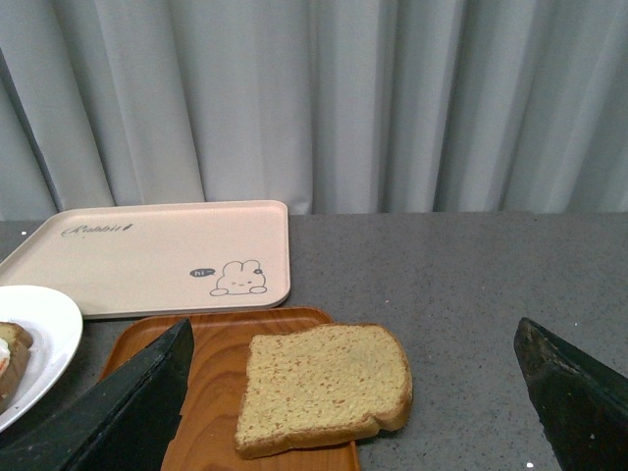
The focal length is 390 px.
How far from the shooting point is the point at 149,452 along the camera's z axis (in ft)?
0.257

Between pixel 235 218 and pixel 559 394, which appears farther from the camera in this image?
pixel 235 218

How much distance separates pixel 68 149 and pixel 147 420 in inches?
24.86

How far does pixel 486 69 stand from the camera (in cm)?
57.3

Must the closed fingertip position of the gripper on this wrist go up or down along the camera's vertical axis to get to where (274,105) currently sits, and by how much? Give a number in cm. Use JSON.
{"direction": "up", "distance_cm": 21.9}

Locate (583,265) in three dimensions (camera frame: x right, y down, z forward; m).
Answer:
(0.363, 0.034, 0.523)

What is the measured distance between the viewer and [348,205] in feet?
2.193

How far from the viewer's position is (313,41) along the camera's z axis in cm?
54.4

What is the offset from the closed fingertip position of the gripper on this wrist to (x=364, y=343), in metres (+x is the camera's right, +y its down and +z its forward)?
(0.037, 0.072, 0.254)

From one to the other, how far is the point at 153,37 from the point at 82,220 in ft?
1.033

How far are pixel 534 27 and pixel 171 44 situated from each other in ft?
1.628

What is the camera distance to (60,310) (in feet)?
1.343

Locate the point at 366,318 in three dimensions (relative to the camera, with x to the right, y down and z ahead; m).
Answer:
(0.058, 0.088, 0.437)

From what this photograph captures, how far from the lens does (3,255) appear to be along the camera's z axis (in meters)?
0.557

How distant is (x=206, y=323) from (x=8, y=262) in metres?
0.319

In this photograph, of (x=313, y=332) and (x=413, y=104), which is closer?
(x=313, y=332)

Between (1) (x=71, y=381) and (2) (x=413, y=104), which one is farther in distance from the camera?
(2) (x=413, y=104)

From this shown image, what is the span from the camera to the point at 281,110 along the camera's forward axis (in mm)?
573

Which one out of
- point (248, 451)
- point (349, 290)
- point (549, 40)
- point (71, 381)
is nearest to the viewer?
point (248, 451)

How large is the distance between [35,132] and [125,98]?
15.0 centimetres

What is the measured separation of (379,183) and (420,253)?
0.534 feet

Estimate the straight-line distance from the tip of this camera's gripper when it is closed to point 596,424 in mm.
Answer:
55

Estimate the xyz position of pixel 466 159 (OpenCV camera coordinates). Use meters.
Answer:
(0.253, -0.134, 0.648)

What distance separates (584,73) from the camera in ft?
1.814

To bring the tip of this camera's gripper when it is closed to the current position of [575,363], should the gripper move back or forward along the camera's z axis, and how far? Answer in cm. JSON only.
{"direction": "back", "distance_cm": 2.1}

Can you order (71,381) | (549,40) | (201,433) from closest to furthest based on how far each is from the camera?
(201,433)
(71,381)
(549,40)

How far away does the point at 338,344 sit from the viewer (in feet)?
1.178
